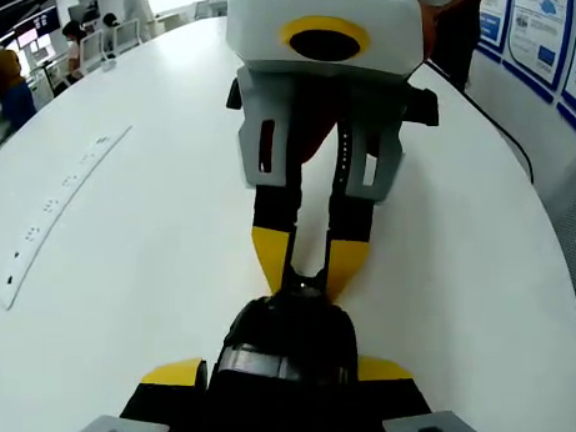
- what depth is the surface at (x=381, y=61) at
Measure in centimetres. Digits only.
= 8.3
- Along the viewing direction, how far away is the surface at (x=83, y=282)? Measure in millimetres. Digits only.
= 166
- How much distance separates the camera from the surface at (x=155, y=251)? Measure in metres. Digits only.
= 0.187
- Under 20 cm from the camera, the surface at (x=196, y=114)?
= Nope
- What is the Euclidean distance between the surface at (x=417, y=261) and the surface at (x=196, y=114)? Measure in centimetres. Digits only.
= 31.7
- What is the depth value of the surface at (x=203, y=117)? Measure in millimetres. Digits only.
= 319
